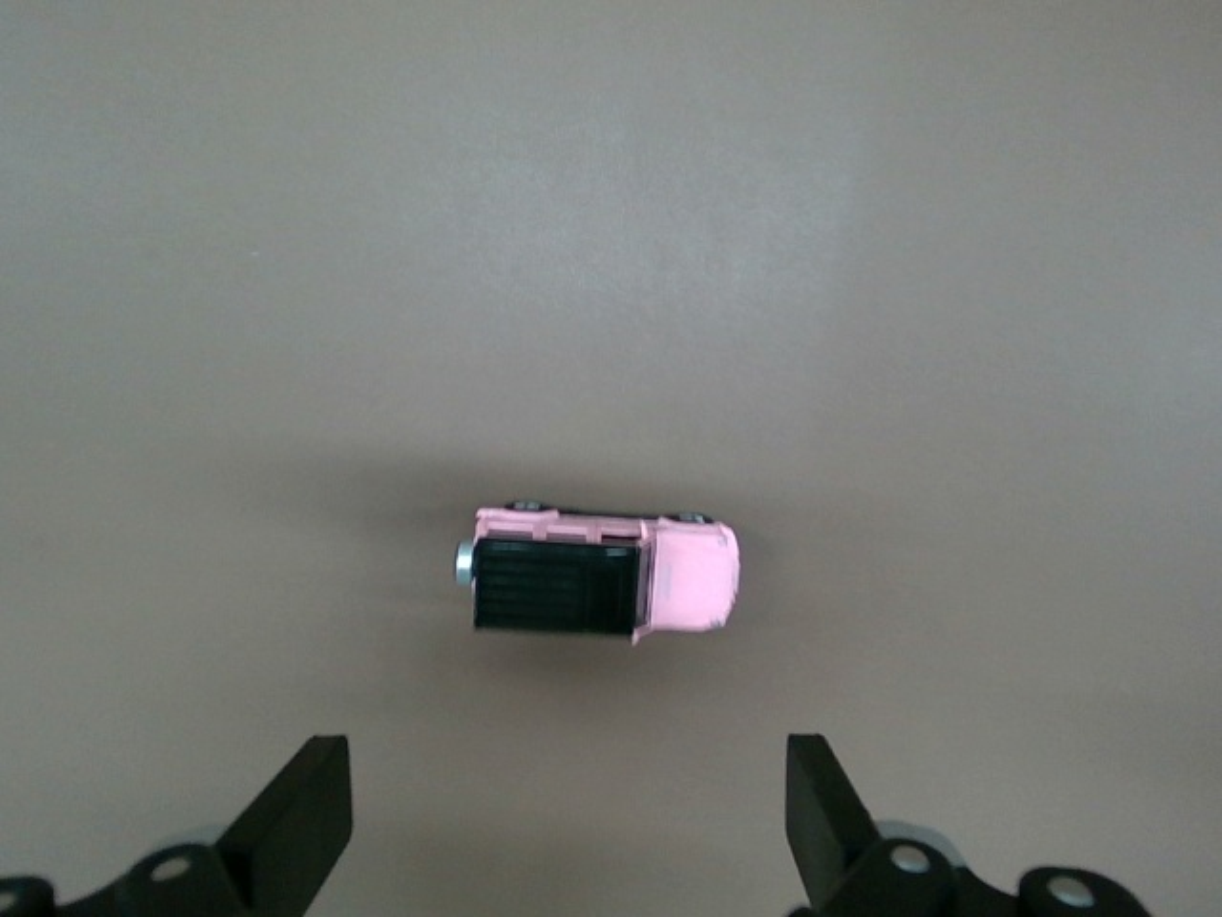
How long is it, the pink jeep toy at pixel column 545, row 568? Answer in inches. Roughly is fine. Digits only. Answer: 5
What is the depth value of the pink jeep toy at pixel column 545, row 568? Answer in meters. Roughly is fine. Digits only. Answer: 0.32
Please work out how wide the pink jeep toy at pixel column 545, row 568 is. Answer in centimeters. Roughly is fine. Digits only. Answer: 6
